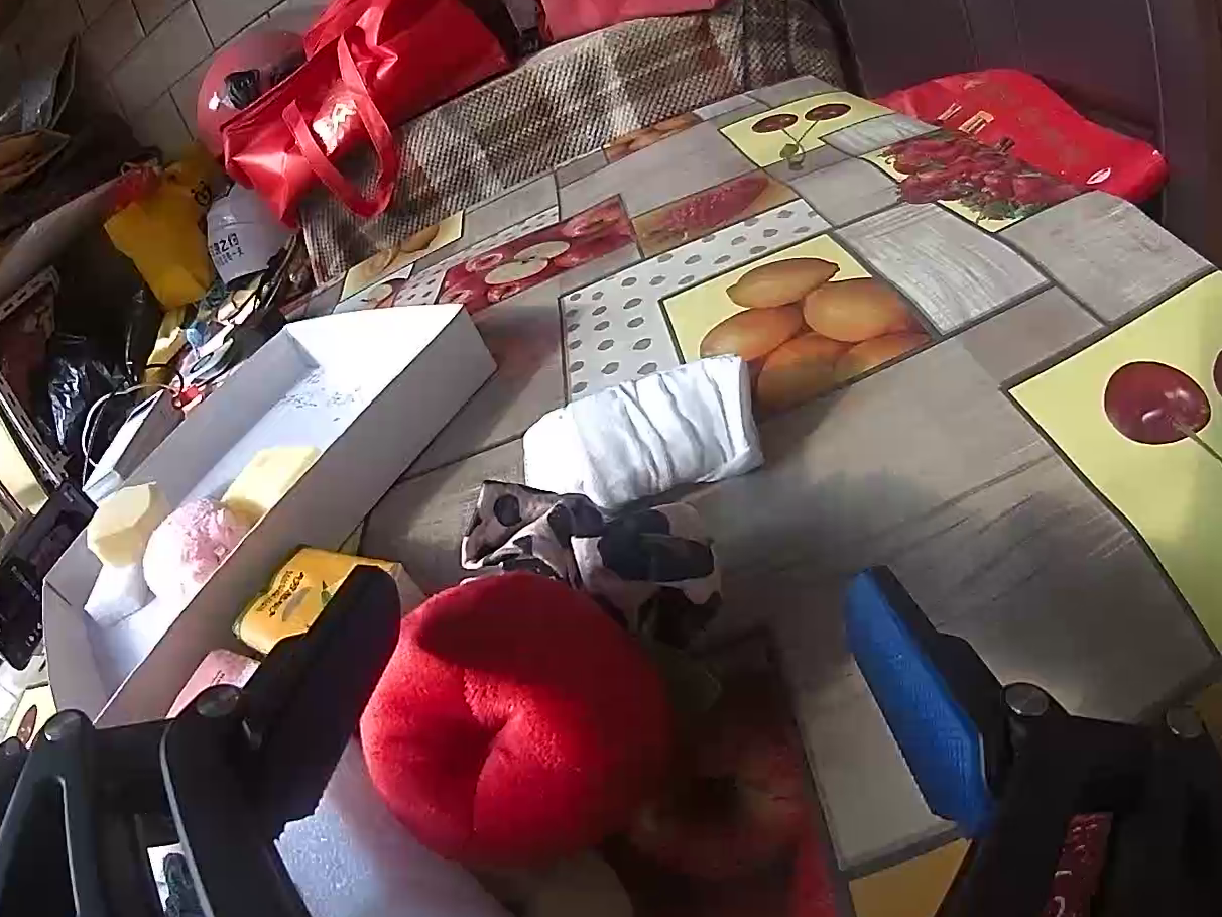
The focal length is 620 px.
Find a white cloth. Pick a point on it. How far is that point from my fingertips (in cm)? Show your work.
Where the fingertips would meet: at (627, 572), depth: about 12.9 cm
White cloth: at (642, 438), depth: about 19.4 cm
Forward = object depth - fingertip depth = 19.4 - 12.9 = 6.5 cm
Right of the fingertips: about 0.5 cm
Down from the fingertips: about -2.5 cm
Straight-line distance = sqrt(forward^2 + right^2 + down^2) = sqrt(6.5^2 + 0.5^2 + (-2.5)^2) = 7.0 cm
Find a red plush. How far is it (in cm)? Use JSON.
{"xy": [514, 724], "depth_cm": 10.5}
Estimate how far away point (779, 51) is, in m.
0.619
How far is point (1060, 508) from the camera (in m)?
0.141
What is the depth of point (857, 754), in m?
0.119
